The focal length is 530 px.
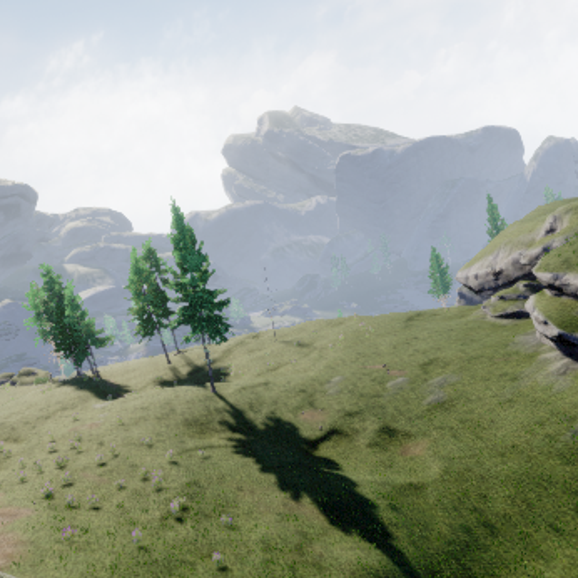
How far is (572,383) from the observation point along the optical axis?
3327 centimetres

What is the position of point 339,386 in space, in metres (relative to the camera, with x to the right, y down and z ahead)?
(3.55, 7.59, 40.64)

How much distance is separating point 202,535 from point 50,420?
915 inches

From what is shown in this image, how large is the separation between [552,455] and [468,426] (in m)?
4.96

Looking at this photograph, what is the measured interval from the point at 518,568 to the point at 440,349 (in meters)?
20.5

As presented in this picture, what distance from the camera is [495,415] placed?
3338 cm

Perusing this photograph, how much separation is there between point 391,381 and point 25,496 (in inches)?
1013

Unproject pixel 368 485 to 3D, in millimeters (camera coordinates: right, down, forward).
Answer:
(4052, 10643, 28676)

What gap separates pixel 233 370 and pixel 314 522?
87.3ft

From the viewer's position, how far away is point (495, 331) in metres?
44.6

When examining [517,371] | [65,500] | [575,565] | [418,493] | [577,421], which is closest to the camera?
[575,565]

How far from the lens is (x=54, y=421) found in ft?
131

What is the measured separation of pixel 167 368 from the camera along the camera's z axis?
56684mm

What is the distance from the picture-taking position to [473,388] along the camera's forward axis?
120 ft

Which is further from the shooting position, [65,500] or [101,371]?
[101,371]

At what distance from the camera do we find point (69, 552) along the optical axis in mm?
19792

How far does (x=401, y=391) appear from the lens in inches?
1512

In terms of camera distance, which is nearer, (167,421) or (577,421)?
(577,421)

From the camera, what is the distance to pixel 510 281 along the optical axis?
55061mm

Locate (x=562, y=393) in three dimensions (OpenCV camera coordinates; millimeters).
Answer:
(15290, 6239, 32786)

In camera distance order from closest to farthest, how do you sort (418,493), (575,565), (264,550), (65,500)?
(264,550) → (575,565) → (65,500) → (418,493)

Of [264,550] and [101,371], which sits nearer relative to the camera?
[264,550]

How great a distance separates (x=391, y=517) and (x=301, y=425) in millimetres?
10996
